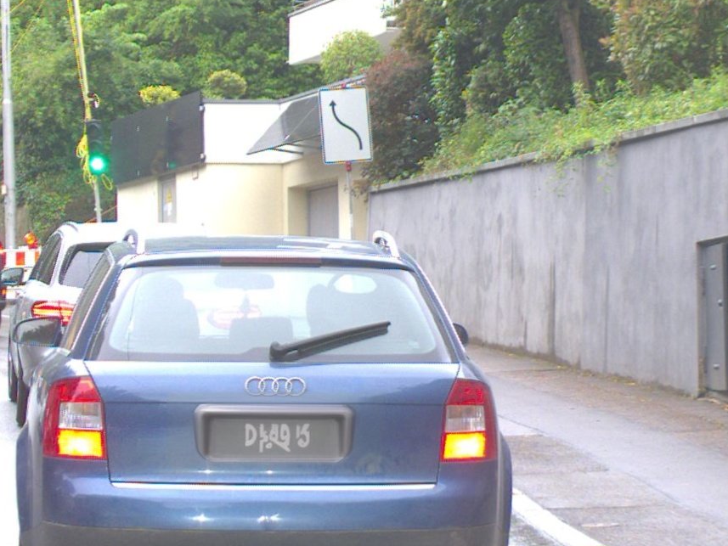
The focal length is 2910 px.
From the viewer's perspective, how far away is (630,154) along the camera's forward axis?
24.5 metres

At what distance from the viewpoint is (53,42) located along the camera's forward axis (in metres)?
58.2

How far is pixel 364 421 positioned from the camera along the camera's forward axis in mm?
9480

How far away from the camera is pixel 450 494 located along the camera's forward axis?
9.55m

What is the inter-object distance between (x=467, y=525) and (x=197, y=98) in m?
41.2

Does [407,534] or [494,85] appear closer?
[407,534]

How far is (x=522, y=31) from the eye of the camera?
3361 cm

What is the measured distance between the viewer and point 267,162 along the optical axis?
152 feet

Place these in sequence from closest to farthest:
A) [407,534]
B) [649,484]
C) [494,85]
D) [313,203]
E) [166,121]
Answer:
[407,534]
[649,484]
[494,85]
[313,203]
[166,121]

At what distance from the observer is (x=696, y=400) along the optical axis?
21.9 meters

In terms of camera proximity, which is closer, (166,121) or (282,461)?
(282,461)

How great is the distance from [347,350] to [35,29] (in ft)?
154

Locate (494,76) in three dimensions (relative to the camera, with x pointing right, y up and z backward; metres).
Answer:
(1.57, 2.33, -34.78)

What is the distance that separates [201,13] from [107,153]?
343cm

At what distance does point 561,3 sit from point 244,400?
2306 cm

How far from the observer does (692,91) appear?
26.9 meters

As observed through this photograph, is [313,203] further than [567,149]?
Yes

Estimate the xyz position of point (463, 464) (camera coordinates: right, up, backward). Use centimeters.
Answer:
(32, -61, -930)

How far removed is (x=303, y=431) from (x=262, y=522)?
1.06 ft

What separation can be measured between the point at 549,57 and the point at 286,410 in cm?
2269

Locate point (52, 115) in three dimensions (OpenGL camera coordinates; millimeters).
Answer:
(-6075, 3041, -56768)

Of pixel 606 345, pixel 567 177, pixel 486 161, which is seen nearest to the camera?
pixel 606 345

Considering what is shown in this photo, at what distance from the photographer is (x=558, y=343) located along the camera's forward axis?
2748cm
